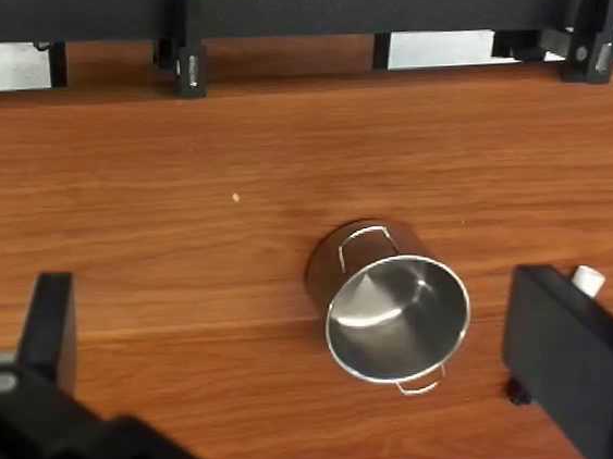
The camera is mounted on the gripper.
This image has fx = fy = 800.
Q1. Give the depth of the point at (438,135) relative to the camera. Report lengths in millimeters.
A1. 577 mm

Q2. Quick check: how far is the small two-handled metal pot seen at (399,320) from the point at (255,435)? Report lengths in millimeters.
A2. 151 mm

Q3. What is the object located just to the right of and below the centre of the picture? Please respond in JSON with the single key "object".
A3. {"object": "metal pot"}

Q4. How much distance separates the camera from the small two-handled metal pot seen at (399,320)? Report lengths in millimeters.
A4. 617 mm

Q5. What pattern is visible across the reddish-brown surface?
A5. The surface displays streaks of grain running roughly from side to side.

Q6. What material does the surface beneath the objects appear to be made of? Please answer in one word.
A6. Wood

